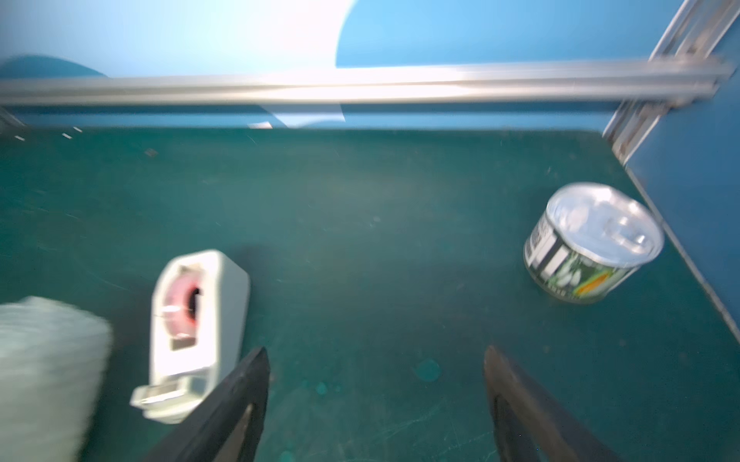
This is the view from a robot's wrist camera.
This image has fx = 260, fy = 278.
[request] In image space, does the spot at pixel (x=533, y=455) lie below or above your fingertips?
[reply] Below.
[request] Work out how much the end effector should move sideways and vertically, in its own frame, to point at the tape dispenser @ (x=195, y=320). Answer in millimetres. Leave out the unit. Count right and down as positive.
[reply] [-146, 76]
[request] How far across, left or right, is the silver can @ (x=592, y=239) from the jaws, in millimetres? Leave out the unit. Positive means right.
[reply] 175
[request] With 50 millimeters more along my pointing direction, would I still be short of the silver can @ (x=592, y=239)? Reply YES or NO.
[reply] YES.
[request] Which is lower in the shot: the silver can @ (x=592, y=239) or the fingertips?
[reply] The fingertips.
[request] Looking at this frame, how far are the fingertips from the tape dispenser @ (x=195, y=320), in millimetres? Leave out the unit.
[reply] 191
